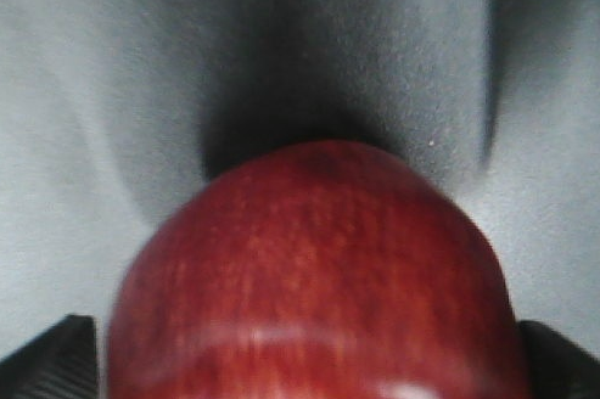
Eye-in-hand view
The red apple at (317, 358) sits 3.9 cm from the gripper's fingertips.
